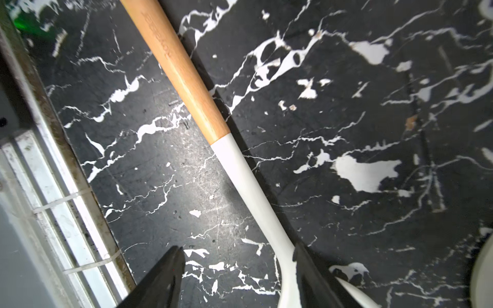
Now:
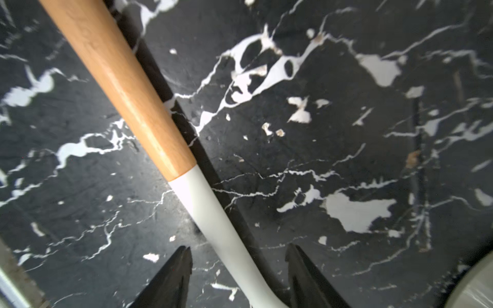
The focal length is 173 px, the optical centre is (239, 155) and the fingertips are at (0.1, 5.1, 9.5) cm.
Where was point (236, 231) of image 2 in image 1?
[261, 189]
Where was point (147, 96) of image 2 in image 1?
[199, 84]
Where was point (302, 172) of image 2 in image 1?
[312, 138]
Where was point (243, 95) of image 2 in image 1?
[263, 81]
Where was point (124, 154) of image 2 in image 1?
[180, 130]
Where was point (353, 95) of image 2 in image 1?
[350, 74]
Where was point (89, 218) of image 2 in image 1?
[153, 180]
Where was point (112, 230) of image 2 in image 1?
[168, 189]
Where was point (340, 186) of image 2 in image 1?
[346, 149]
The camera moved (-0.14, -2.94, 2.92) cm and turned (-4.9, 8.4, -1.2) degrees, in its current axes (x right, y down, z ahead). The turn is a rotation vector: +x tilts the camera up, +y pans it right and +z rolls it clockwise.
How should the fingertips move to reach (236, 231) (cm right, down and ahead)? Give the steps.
In image 1: (261, 189)
Lens distortion: small
Corrected for the turn = (261, 189) rotated by (4.9, -8.4, 1.2) degrees = (235, 174)
Disparity in y = 174 − 231 = -57 px
Pixels from centre = 174 − 155 = 19 px
Depth = (focal length × move down − pixels from centre × move ahead) / disparity = (173 × (-2.94) − 19 × 2.92) / (-57) = (-508.62 − 55.48) / (-57) = -564.1 / (-57) = 9.9 cm
Right of the camera ≈ -0.2 cm
Down from the camera ≈ 4.0 cm
From the fingertips = (right, down, depth) − fingertips = (-0.2, 4.0, 9.9) − (0.1, 5.1, 9.5) = (-0.3, -1.1, 0.4) cm
Is that point where the fingertips would close? maybe
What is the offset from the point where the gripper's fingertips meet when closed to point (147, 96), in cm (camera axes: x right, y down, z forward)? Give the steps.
In image 1: (199, 84)
Lens distortion: small, but non-square pixels can throw off triangulation
Estimated depth ≈ 7.7 cm
Right of the camera = (x − centre x) × depth / focal length = (147 − 239) × 7.7 / 173 = -4.1 cm
Down from the camera = (y − centre y) × depth / focal length = (96 − 155) × 7.7 / 173 = -2.6 cm
From the fingertips = (right, down, depth) − fingertips = (-4.1, -2.6, 7.7) − (0.1, 5.1, 9.5) = (-4.2, -7.7, -1.8) cm
Is that point where the fingertips would close? no
